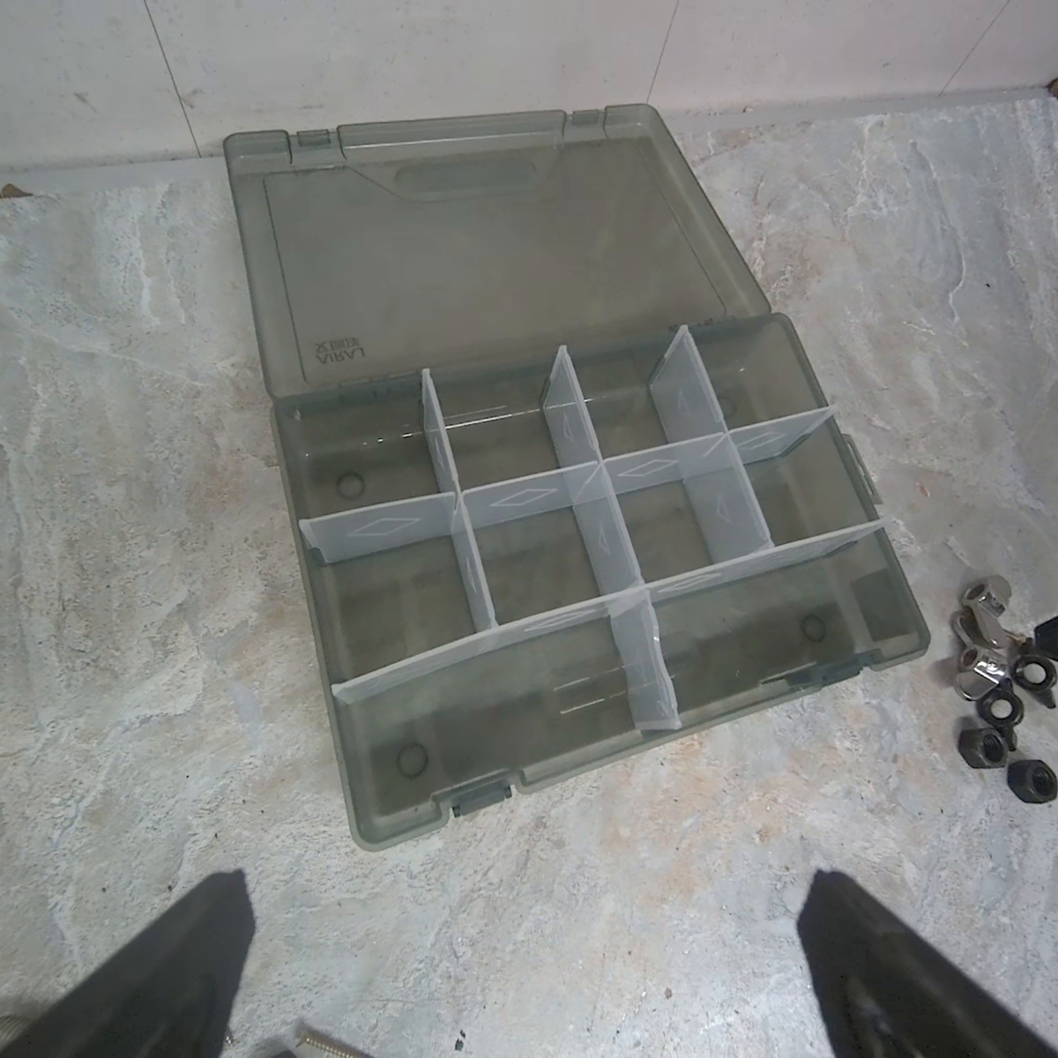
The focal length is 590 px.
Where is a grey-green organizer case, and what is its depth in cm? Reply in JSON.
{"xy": [599, 560], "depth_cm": 32.6}
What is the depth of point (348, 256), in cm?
37.1
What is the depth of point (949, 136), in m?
0.506
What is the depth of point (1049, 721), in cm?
36.2
